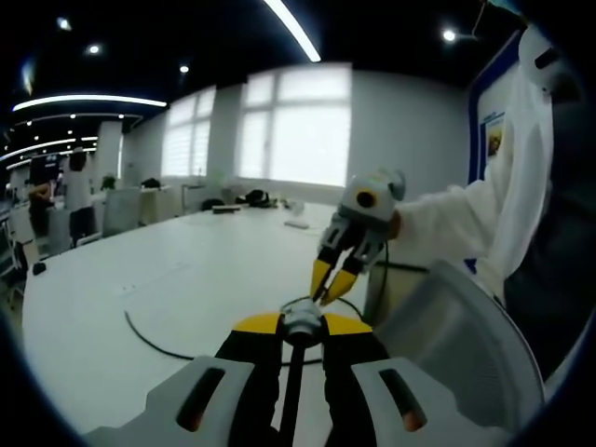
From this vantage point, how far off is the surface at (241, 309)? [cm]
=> Its depth is about 43.1 cm.
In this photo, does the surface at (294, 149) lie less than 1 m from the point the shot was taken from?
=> no
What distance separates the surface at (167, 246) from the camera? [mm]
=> Estimated at 708 mm.
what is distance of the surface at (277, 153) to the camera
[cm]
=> The surface at (277, 153) sits about 253.4 cm away.
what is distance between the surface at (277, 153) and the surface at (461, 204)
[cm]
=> roughly 253.2 cm
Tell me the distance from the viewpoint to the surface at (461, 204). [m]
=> Looks like 0.261 m.
